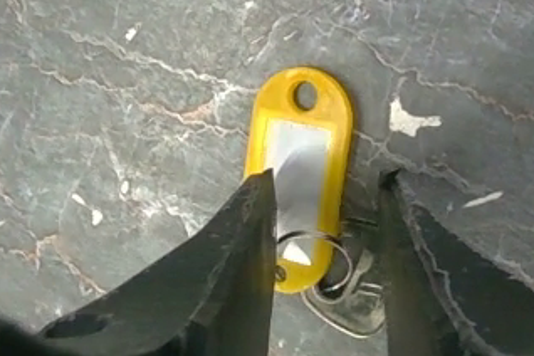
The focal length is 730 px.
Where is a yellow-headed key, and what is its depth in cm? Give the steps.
Location: (301, 141)
Edge pixels: (283, 293), (307, 67)
Span in the image = √((307 - 283)² + (293 - 67)²) = 227 px
Real span ≈ 4.8 cm
Distance = focal length × real span / span in the image = 730 × 4.8 / 227 = 15.4 cm
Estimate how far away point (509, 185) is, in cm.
14.8
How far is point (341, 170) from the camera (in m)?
0.151
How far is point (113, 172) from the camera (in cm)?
16.5
